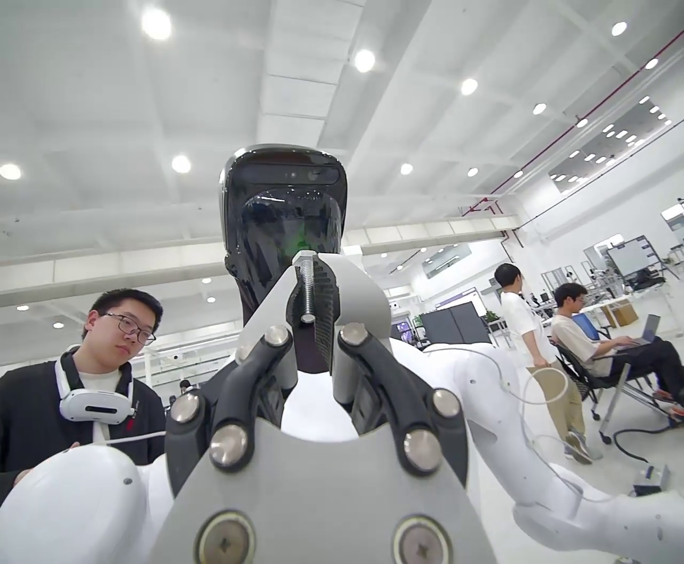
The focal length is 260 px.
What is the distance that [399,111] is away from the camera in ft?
11.461

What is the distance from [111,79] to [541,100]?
590.7 centimetres

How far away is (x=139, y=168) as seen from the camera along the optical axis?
3.224 meters

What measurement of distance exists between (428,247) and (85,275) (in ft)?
21.428

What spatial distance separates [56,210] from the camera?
3311 mm

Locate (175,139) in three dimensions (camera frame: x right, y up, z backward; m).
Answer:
(-1.852, 1.642, -3.031)

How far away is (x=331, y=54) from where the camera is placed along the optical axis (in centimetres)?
264.3

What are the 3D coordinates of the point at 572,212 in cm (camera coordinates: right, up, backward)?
(546.9, 141.0, -532.6)

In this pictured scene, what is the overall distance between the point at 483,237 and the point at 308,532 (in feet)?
24.839

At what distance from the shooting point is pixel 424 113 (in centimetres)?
362.7

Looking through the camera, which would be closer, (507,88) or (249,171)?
(249,171)

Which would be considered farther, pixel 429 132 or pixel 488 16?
pixel 429 132

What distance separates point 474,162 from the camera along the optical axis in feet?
15.997

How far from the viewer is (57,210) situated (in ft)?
10.867

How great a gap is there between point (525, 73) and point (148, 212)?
593.6 centimetres

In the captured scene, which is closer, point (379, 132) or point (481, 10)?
point (481, 10)

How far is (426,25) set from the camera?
97.67 inches

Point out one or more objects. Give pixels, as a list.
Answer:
- threaded bolt (306, 291)
